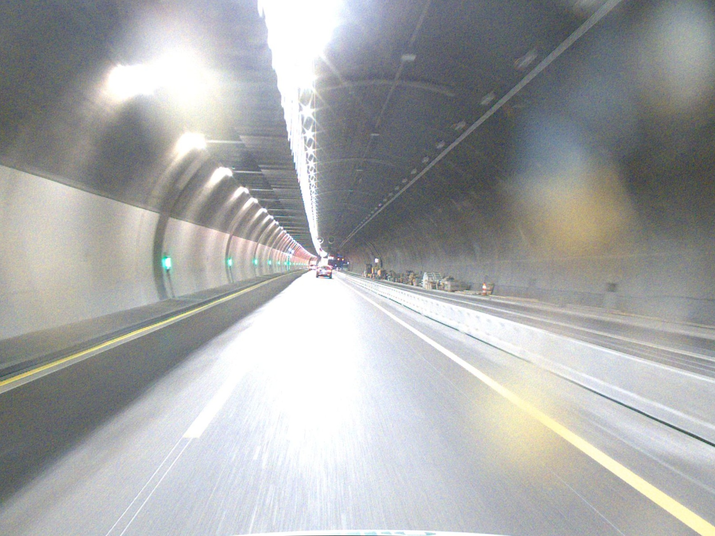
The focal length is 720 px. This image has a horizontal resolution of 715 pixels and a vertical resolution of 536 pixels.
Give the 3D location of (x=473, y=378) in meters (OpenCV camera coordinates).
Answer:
(1.55, 1.41, 9.71)

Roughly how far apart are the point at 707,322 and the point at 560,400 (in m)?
13.2

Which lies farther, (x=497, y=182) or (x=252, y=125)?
(x=497, y=182)

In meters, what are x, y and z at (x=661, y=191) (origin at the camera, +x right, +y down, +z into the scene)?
(9.27, -2.23, 22.20)

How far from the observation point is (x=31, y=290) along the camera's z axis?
14481 millimetres

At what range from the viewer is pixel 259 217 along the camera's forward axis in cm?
5580

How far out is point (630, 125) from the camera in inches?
835

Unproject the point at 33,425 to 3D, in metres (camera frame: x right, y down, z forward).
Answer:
(-3.06, 1.42, 6.75)

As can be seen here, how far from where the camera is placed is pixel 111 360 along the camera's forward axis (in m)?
11.2

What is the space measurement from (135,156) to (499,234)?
27.3 metres

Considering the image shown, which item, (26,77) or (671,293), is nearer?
(26,77)

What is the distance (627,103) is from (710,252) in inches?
182

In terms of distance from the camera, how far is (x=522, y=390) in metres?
8.91

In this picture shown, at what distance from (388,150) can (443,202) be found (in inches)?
362

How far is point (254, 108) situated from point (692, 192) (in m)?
12.4

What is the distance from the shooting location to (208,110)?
72.0 feet

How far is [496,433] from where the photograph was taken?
662 centimetres

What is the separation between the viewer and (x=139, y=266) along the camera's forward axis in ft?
76.7

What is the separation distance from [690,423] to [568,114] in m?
18.1

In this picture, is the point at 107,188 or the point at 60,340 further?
the point at 107,188

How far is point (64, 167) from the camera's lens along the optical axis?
15374 mm

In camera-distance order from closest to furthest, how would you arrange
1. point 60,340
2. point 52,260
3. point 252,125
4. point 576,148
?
point 60,340 → point 52,260 → point 252,125 → point 576,148

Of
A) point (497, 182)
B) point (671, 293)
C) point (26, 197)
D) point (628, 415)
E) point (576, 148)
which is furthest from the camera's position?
point (497, 182)
